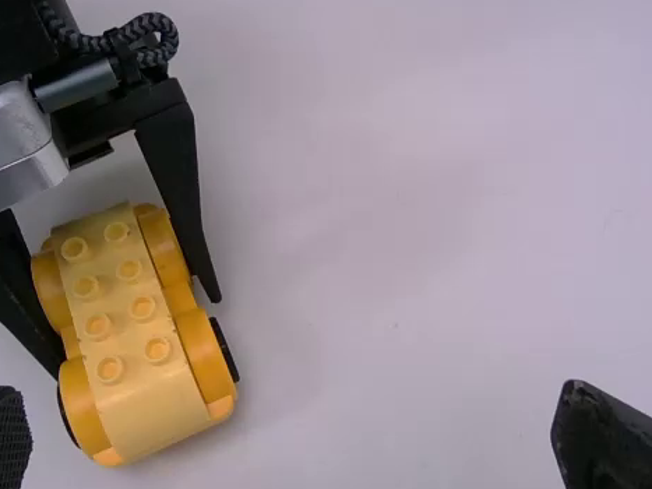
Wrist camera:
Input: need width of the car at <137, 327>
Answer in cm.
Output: 5 cm
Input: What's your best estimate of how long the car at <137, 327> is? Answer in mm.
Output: 90 mm
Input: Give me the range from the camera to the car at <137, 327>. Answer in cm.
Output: 19 cm
